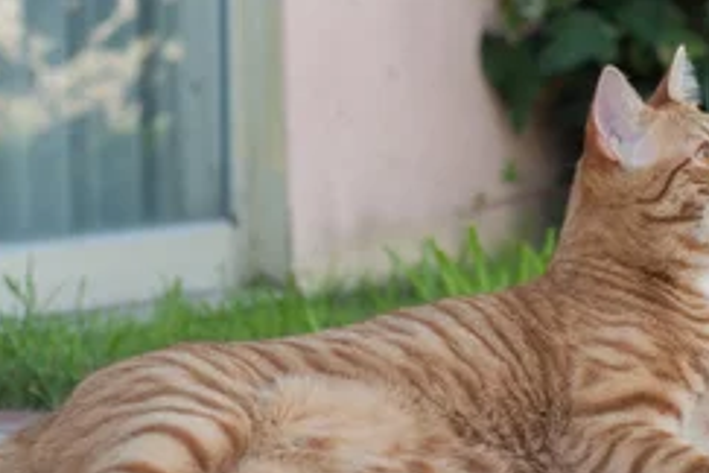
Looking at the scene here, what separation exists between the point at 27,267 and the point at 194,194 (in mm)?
685

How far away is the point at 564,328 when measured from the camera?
12.0 ft

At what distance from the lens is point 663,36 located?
6.30m

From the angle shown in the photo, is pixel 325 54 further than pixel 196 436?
Yes

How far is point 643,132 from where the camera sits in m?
3.76

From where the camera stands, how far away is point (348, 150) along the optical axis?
6.12 metres

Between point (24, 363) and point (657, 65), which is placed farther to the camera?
point (657, 65)

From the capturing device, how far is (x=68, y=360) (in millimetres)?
4646

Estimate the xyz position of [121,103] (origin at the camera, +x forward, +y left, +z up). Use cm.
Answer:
(573, 53, 30)

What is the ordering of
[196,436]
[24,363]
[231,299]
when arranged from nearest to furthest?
[196,436] < [24,363] < [231,299]

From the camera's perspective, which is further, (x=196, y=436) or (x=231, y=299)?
(x=231, y=299)

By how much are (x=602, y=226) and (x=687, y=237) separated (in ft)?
0.45

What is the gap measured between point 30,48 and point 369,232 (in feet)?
3.60

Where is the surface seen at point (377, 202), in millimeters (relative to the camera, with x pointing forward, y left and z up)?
(6225, -58, 84)

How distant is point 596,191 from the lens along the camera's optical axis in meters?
3.80

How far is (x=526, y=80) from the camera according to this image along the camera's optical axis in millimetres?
6452

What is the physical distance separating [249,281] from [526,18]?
1.08 meters

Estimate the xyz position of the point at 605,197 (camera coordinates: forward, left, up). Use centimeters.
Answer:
(379, -38, 6)

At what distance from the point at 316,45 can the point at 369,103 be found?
0.27 meters

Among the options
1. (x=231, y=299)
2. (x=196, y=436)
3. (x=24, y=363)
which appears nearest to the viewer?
(x=196, y=436)

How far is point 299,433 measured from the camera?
3395 millimetres

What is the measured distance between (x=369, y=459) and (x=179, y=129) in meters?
2.54

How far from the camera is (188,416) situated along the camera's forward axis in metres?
3.26
